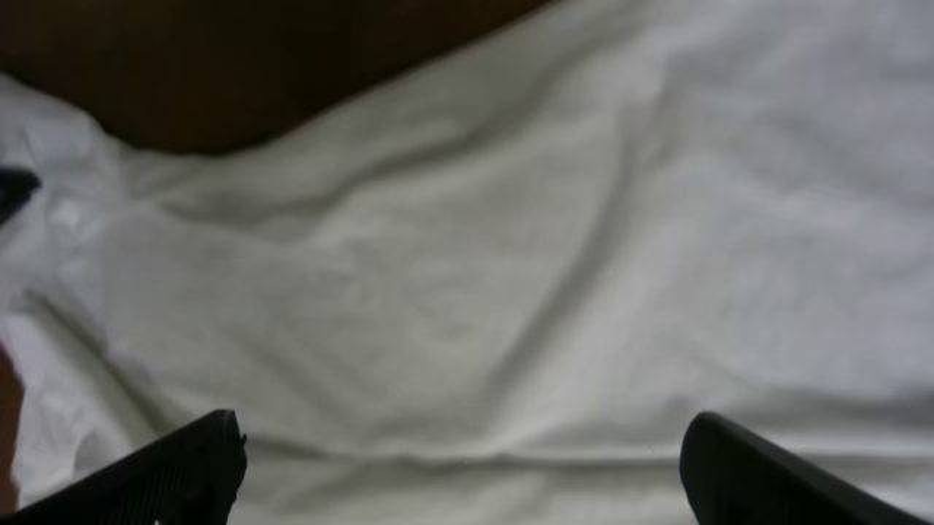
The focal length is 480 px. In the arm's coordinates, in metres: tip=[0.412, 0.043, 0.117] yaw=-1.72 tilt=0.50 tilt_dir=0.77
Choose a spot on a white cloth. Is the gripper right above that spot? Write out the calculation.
White cloth: at (585, 242)
Spot straight below the gripper: (577, 307)
Error right in the image ≈ 0.003 m
Error up in the image ≈ 0.029 m
Image right, in the arm's axes = (cos(yaw), sin(yaw)) = (cos(-1.72), sin(-1.72)) = (-0.149, -0.989)
Image up, in the arm's axes = (-sin(yaw), cos(yaw)) = (0.989, -0.149)
Move = error right × image right + error up × image up = 0.003 × (-0.149, -0.989) + 0.029 × (0.989, -0.149) = (0.028, -0.007) m
Goal = tip + move = (0.412, 0.043) + (0.028, -0.007) = (0.440, 0.036) m
Length of the move = √(0.028² + (-0.007)²) = 0.029 m
Lined up (within 0.02 m)? 0.029 ≥ 0.02, so no
